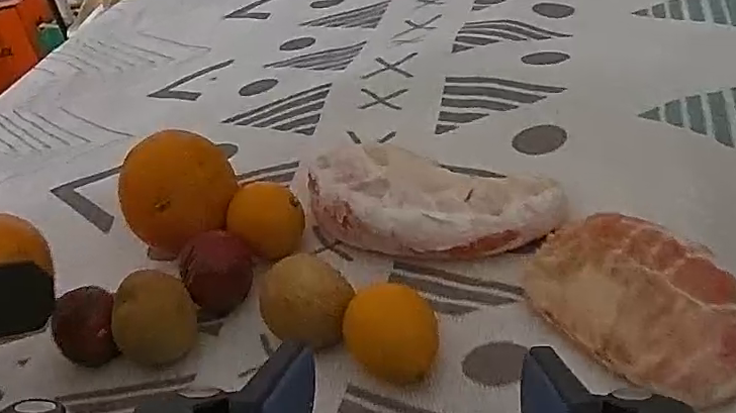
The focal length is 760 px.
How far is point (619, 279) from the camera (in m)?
0.182
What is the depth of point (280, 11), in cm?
40.3
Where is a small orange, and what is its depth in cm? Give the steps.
Pixel: (391, 331)
Edge pixels: (344, 312), (438, 351)
Apparent size = √((438 - 344)² + (351 - 312)²) = 102 px
True size ≈ 2.6 cm
Distance from the camera = focal length × true size / apparent size = 760 × 2.6 / 102 = 19.4 cm
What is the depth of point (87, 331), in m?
0.210
